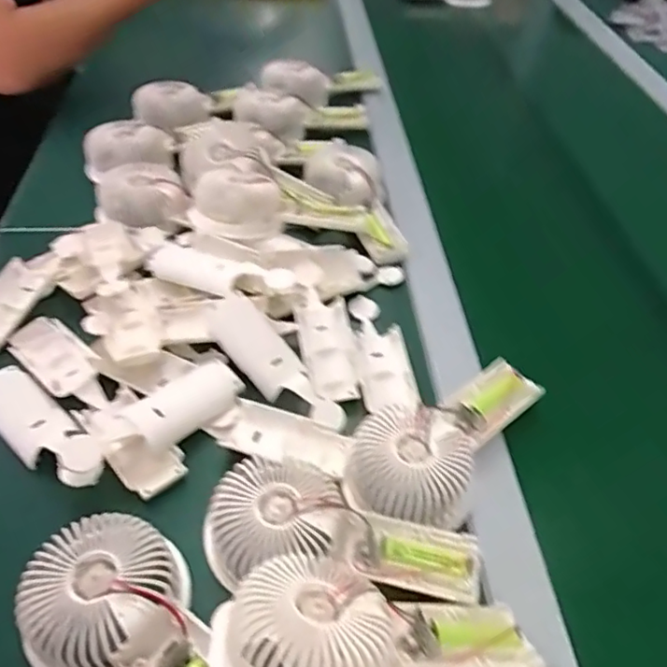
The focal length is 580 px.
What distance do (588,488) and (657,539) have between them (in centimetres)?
6.5

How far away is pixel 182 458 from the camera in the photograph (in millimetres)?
398

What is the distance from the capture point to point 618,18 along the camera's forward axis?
1.05m

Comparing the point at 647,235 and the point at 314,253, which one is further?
the point at 647,235

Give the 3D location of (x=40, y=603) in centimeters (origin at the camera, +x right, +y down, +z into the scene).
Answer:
(-15.3, 14.1, 30.5)

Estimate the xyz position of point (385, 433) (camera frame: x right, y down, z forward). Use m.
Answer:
(0.035, 0.067, 0.388)

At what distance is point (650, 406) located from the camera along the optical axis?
522mm

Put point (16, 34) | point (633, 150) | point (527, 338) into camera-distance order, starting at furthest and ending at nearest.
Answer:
point (633, 150) > point (16, 34) > point (527, 338)

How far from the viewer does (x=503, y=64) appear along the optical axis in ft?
4.37

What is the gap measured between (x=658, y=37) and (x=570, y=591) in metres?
0.98

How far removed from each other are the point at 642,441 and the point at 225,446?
369mm

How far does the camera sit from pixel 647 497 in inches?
20.13

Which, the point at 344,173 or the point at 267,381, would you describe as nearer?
the point at 267,381

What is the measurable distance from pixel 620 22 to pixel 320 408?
1.01 meters

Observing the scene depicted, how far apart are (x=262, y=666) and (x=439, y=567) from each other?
11.2cm

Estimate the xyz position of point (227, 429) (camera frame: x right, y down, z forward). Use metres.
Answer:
(-0.077, 0.070, 0.424)

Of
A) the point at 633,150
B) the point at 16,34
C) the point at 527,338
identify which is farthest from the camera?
the point at 633,150

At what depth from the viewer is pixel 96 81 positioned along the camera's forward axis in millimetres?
960

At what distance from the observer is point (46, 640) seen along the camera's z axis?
0.982ft

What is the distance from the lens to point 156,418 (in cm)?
40.0

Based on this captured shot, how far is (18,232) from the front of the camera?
585mm

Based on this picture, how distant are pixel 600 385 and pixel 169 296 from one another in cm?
40.7

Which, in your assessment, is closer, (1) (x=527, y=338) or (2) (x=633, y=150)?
(1) (x=527, y=338)
